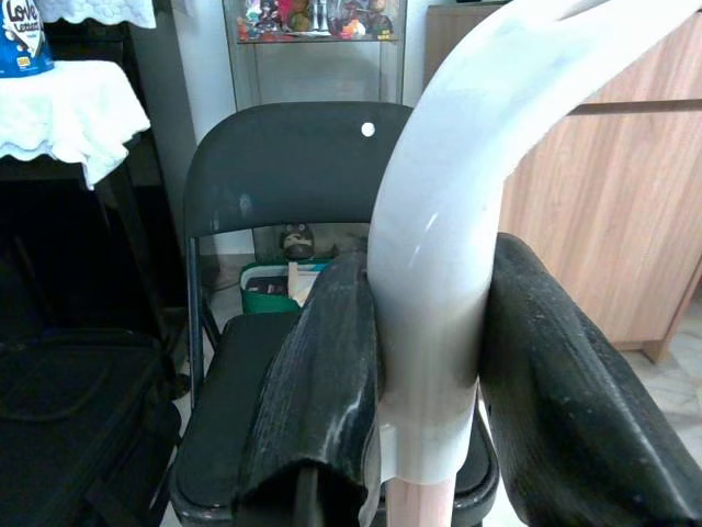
distance camera pixel (114, 138)
In cm, please.

about 74.8cm

distance camera pixel (41, 303)
In cm, please.

about 97.0cm

distance camera the dustpan handle at (440, 276)
In cm, please.

about 6.9cm

distance camera pixel (42, 359)
In cm, please.

about 91.0cm

